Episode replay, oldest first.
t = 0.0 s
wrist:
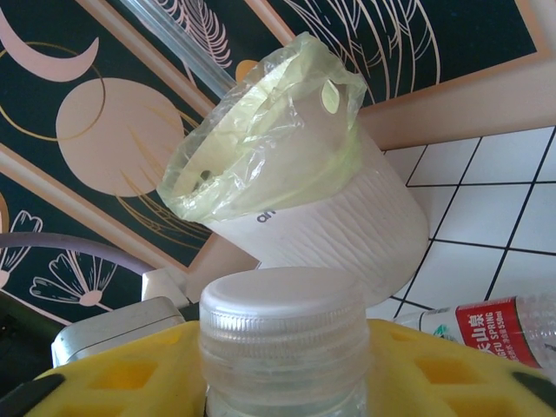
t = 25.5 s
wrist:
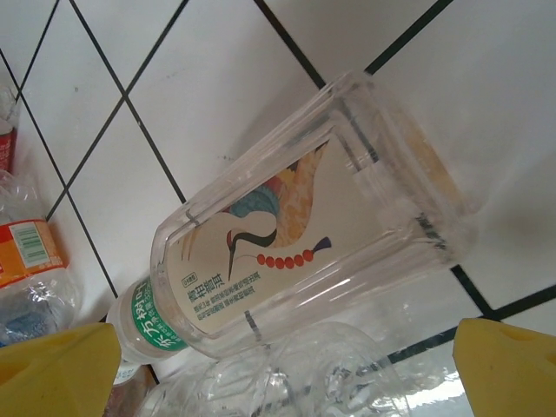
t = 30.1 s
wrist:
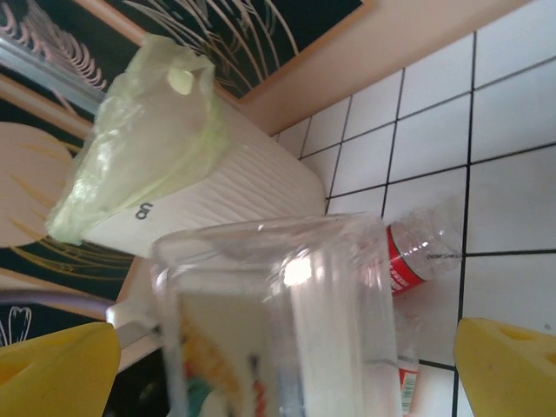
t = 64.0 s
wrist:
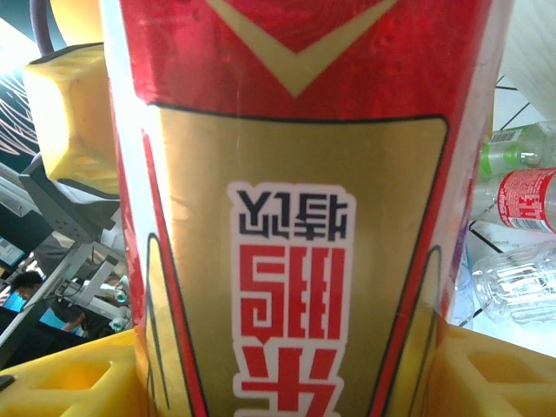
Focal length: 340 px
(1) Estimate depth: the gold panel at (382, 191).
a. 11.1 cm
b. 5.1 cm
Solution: b
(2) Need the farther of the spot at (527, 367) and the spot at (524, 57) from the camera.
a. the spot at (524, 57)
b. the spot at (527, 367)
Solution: a
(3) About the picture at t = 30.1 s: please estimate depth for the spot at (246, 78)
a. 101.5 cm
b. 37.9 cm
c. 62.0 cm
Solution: c
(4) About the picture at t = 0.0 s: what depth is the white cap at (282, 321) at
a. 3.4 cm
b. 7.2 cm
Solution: b
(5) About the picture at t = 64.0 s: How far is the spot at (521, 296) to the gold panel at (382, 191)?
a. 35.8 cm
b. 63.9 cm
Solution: a
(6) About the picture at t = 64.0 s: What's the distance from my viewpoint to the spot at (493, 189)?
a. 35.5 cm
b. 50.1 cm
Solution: a
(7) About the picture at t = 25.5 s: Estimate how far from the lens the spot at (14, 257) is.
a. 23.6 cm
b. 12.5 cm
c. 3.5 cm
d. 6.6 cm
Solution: a
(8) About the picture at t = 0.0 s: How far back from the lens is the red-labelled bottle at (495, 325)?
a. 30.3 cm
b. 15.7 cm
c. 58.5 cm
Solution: a
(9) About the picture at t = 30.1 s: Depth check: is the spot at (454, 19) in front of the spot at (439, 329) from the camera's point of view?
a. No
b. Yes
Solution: a
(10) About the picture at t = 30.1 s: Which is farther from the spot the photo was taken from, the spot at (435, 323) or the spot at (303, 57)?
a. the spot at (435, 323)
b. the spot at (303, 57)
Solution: b
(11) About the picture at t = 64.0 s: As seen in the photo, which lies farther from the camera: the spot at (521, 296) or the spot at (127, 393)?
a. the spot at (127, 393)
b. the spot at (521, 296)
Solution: b
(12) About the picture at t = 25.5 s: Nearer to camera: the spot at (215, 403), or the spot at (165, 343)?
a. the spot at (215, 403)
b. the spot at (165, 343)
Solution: b
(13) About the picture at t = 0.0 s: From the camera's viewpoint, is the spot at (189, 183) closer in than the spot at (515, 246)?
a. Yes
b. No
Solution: b
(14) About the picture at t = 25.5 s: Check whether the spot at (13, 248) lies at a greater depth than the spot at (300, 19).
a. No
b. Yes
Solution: b
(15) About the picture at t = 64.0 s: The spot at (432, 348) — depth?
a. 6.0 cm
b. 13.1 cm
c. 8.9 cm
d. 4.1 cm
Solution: a
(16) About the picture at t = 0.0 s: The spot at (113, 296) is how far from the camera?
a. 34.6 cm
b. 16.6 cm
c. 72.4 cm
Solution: c
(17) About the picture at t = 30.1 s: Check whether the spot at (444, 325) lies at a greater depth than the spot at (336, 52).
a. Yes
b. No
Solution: b
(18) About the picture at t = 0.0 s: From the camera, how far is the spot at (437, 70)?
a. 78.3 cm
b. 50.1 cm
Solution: b
